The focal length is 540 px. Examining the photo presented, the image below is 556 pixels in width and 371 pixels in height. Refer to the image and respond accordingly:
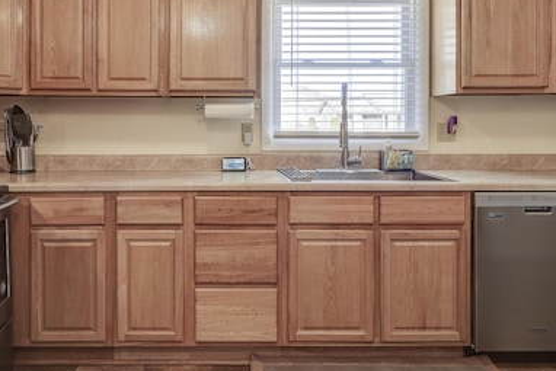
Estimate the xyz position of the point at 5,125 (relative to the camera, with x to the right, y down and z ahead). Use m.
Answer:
(-1.49, -0.32, 2.78)

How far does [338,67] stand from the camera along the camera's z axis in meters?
3.25

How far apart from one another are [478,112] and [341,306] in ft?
4.92

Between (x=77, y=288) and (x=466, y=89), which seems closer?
(x=77, y=288)

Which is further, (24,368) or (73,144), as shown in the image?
(73,144)

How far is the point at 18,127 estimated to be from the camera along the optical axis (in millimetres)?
2760

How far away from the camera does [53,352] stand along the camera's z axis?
8.32 feet

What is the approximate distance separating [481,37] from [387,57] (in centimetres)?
53

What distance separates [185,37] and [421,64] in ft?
4.69

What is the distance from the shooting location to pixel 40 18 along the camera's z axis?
103 inches

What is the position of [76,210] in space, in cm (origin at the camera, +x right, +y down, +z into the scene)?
(-94, 12, 244)

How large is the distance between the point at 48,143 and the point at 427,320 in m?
2.21

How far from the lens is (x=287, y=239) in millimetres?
2599

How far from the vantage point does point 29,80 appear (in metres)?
2.67

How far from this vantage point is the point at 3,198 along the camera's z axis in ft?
7.58

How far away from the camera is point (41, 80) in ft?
8.76

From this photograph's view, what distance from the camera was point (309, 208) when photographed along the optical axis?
8.50 ft

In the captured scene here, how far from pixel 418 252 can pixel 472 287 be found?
30 centimetres

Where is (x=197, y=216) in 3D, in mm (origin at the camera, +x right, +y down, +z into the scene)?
(-382, 142, 2529)

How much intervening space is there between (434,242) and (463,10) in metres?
1.22

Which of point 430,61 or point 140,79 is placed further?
point 430,61
